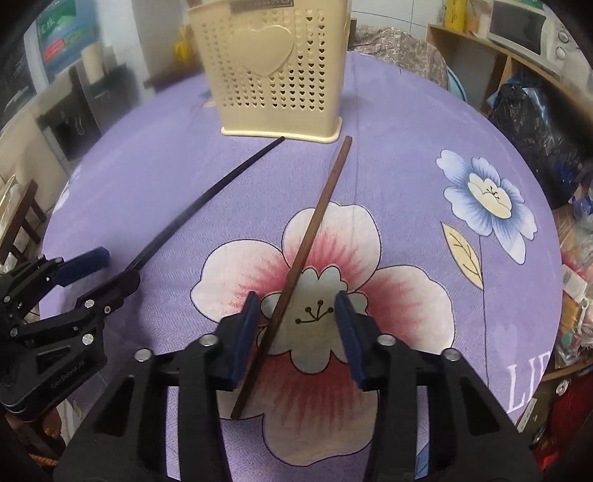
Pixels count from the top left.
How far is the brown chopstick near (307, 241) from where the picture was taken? ~5.9 in
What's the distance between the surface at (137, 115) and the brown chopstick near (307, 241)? ~17.2 in
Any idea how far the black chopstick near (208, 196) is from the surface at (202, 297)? ~3.4 in
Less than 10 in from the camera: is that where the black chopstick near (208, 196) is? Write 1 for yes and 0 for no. 1
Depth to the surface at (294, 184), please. ~7.1 in
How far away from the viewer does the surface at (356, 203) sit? ~6.6 in
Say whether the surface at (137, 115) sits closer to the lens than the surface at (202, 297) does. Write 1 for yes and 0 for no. 0
